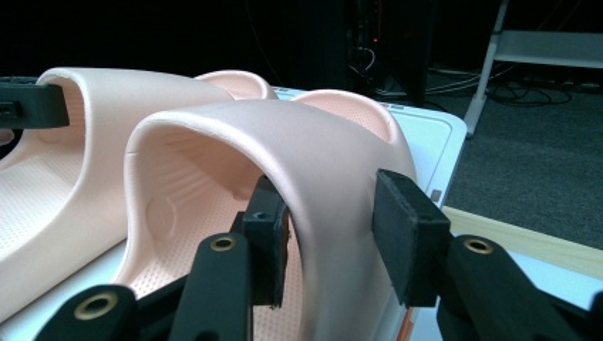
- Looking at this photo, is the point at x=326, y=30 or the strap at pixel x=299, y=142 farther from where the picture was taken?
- The point at x=326, y=30
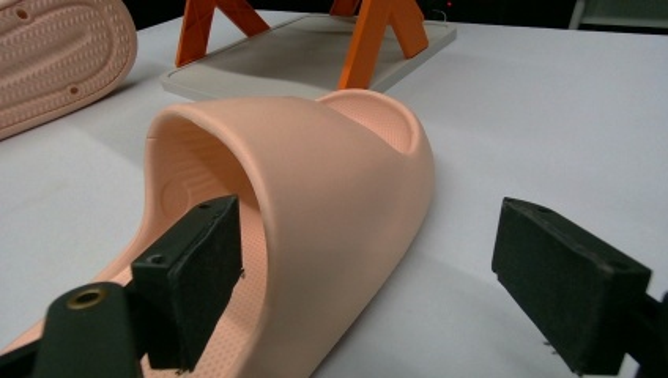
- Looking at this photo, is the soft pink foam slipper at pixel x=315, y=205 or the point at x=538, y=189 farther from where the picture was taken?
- The point at x=538, y=189
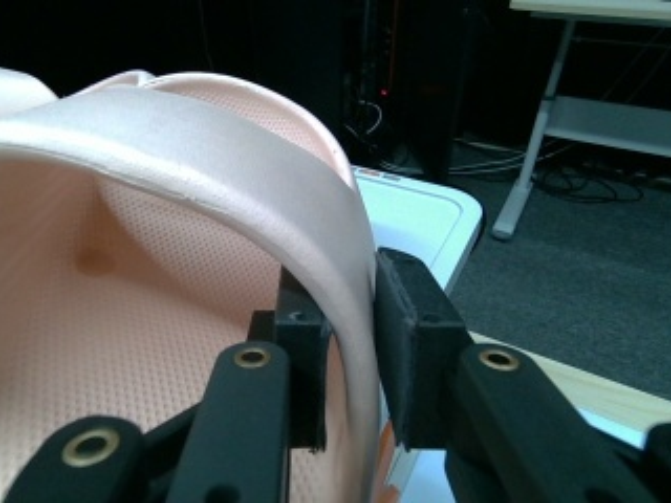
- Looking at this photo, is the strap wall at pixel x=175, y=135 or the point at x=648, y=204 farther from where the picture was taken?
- The point at x=648, y=204
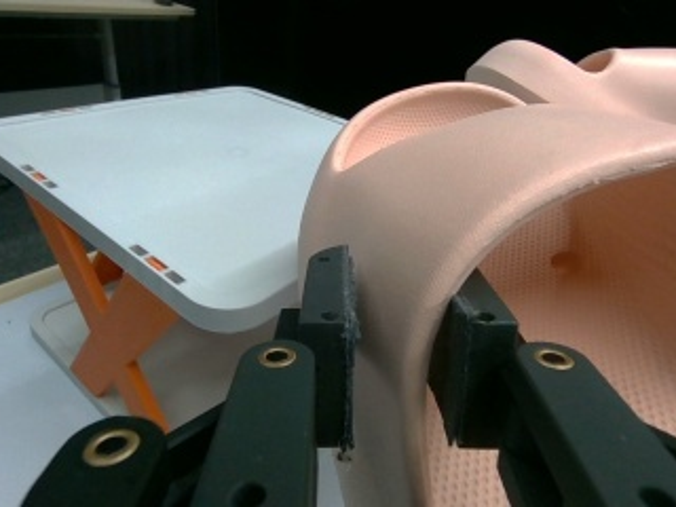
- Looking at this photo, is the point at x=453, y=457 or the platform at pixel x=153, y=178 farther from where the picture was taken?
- The platform at pixel x=153, y=178
